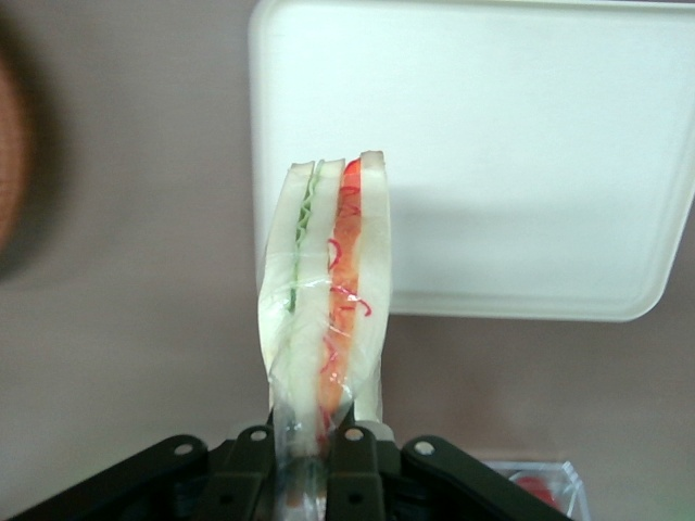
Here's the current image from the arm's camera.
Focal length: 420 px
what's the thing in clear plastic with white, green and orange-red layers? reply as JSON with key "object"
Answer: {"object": "sandwich"}
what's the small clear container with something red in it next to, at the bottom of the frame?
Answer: the black gripper
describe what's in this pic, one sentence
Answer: A black gripper holds a plastic-wrapped sandwich over a grey surface, with a white tray behind it, a clear container with something red at the bottom right, and a blurry brown round object at the left edge.
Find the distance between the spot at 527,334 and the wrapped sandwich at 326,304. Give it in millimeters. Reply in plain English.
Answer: The distance of the spot at 527,334 from the wrapped sandwich at 326,304 is about 338 millimeters.
